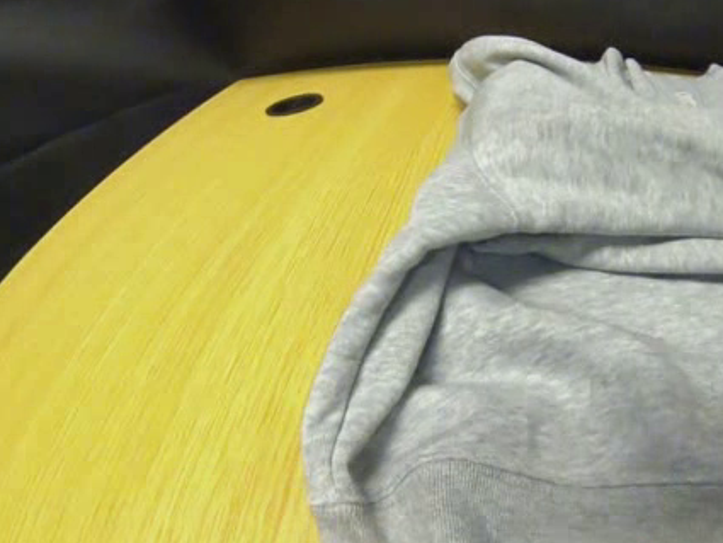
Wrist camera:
farther from lens, the point at (397,271) or the point at (506,11)	point at (506,11)
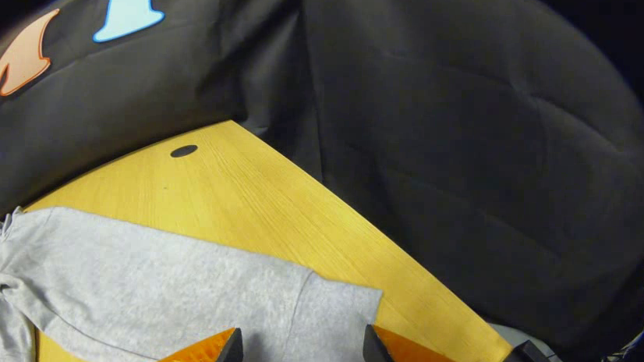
farther from lens, the point at (320,52) or the point at (143,88)	point at (320,52)
